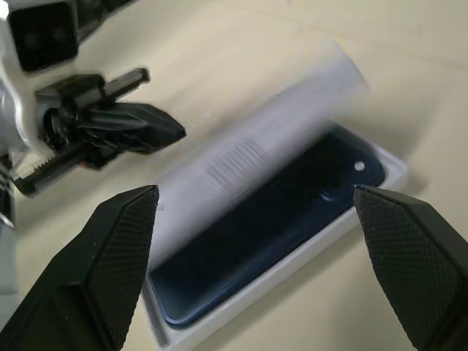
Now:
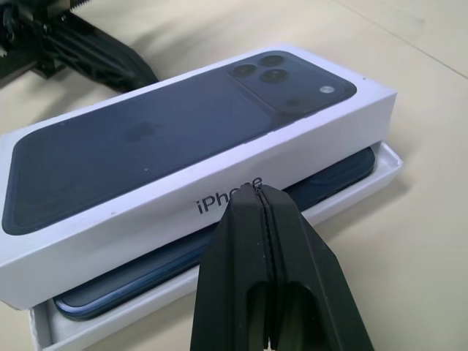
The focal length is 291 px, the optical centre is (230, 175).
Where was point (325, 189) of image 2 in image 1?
[348, 206]
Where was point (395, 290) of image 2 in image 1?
hidden
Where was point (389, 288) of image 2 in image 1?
hidden
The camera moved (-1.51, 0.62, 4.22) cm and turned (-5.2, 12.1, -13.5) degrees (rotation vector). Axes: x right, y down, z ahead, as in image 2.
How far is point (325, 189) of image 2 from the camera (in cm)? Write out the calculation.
In image 1: (348, 206)
Lens distortion: small
Without the rotation = (348, 206) rotated by (5.2, -12.1, 13.5) degrees = (274, 197)
Disparity in x = 274 - 325 = -51 px
Pixels from centre = 274 - 230 = 44 px
Depth = (focal length * move right - pixels from centre * move ahead) / disparity = (291 * (-1.51) - 44 * 4.22) / (-51) = (-439.41 - 185.68) / (-51) = -625.09 / (-51) = 12.3 cm
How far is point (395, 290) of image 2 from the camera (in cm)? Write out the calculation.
In image 1: hidden, so can't triangulate
Estimated depth ~ 11.9 cm
